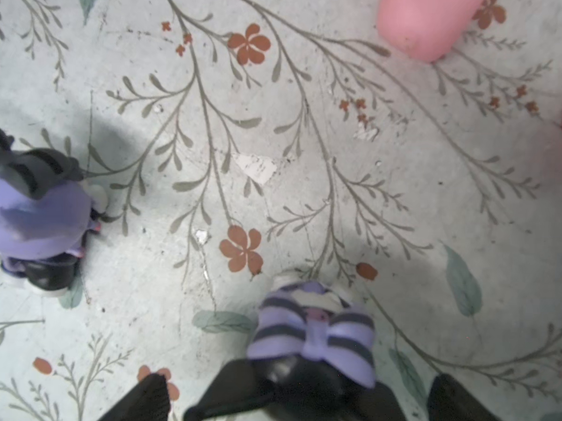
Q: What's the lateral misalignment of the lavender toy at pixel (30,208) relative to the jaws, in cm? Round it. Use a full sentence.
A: I need to move sideways to line up with the lavender toy at pixel (30,208), and the move is 8 centimetres left.
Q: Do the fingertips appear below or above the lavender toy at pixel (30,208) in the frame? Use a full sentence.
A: The fingertips appear below the lavender toy at pixel (30,208) in the frame.
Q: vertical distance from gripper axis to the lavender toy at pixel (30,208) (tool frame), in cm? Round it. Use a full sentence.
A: The gripper's vertical error to the lavender toy at pixel (30,208), expressed in its own frame, is 5 centimetres up.
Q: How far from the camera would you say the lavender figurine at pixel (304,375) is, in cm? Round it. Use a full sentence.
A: By my estimate, the lavender figurine at pixel (304,375) is 7 centimetres from the camera.
